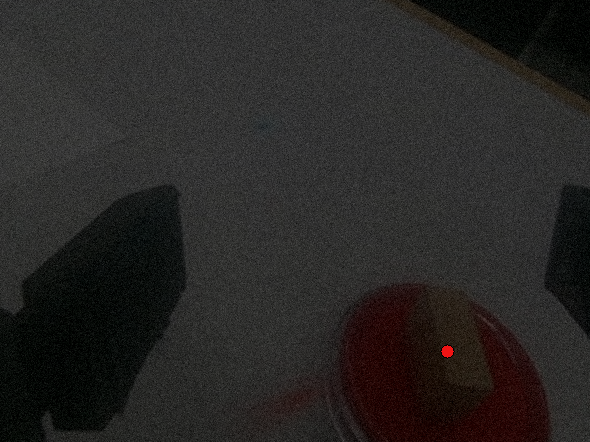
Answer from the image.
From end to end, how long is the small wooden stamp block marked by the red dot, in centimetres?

4

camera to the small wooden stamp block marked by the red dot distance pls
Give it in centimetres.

14

